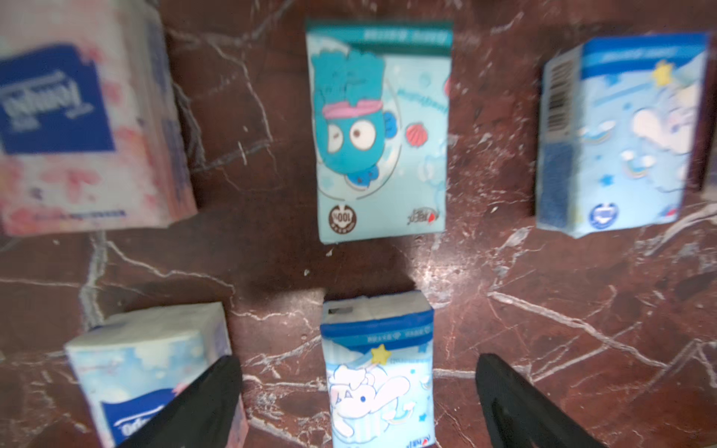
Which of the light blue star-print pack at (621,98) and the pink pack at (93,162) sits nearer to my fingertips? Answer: The pink pack
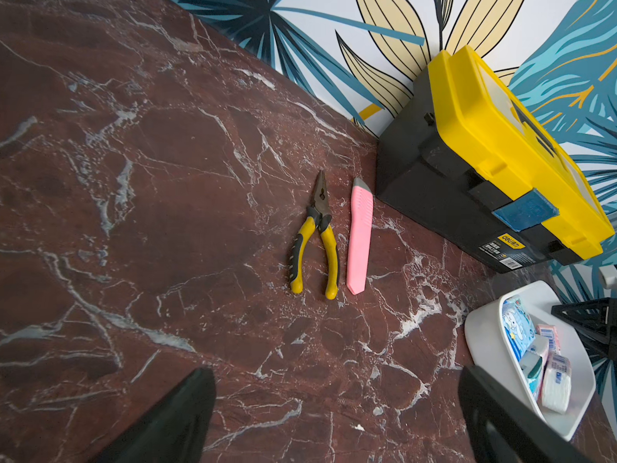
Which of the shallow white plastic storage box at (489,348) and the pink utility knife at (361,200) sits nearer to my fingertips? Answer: The pink utility knife
